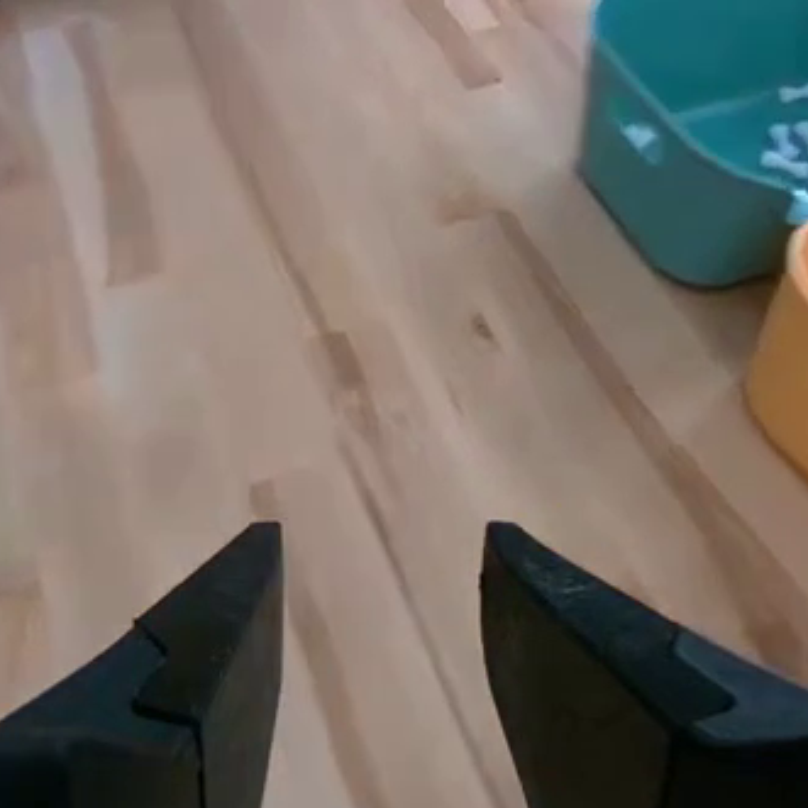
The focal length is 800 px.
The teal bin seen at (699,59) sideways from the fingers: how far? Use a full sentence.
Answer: Measured sideways from the fingers, the position of the teal bin seen at (699,59) is 188 millimeters to the right.
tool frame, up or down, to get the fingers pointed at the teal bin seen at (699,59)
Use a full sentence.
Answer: For pointing at the teal bin seen at (699,59), the required vertical shift in the gripper's own frame is up.
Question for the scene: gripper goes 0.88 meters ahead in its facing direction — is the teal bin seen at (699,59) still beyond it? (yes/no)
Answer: No.
